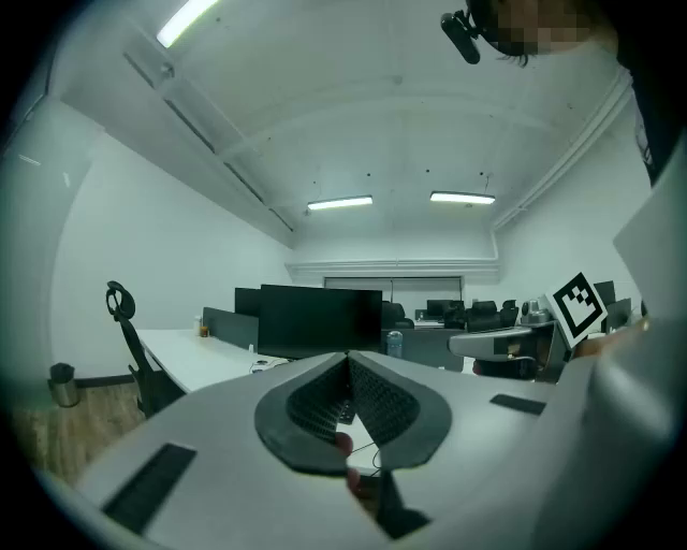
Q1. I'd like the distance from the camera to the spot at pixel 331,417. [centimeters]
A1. 8.0 centimeters

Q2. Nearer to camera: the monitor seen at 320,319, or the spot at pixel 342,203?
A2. The monitor seen at 320,319

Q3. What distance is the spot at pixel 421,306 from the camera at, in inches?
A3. 142.0 inches

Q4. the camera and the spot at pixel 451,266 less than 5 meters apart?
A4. Yes

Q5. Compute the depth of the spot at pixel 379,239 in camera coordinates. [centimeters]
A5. 382.9 centimeters

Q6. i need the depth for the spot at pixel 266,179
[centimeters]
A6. 289.9 centimeters

